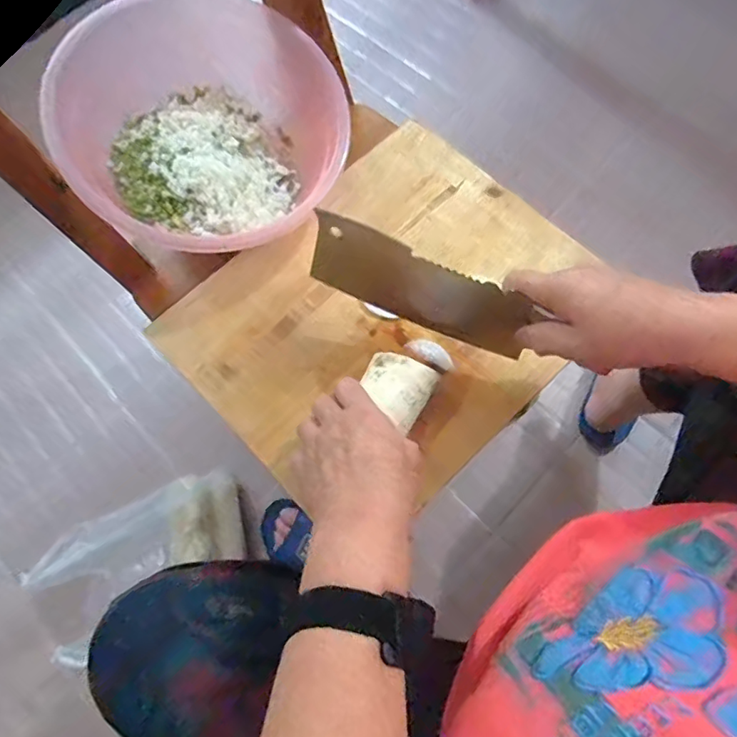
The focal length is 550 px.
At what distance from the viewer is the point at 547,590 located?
0.360m

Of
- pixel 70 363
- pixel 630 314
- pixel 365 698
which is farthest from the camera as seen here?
pixel 70 363

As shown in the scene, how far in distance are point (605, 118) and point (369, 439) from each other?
1126 millimetres

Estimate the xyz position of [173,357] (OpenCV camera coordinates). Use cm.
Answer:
(-18.4, -1.0, 52.4)

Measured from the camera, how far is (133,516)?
80.3cm

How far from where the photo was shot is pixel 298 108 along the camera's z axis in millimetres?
625

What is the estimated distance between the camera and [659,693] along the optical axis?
22.4 cm

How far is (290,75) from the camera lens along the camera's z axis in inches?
23.46

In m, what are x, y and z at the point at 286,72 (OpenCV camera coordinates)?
(-0.090, -0.326, 0.594)

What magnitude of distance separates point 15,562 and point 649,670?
0.990 meters

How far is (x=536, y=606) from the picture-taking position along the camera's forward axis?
1.141 feet

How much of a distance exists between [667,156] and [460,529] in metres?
0.920

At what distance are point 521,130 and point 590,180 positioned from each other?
17.5cm

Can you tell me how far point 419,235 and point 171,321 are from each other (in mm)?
259

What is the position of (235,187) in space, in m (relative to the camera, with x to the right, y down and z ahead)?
(-0.130, -0.178, 0.536)

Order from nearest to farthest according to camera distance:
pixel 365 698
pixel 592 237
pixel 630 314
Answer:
pixel 365 698 → pixel 630 314 → pixel 592 237

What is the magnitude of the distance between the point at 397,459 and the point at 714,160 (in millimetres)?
1156

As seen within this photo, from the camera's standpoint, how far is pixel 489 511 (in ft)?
2.965

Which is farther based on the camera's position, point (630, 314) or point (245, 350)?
point (245, 350)

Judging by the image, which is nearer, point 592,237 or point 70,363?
point 70,363

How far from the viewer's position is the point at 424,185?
1.850ft

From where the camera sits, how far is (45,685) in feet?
2.969

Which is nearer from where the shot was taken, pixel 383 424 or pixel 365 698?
pixel 365 698
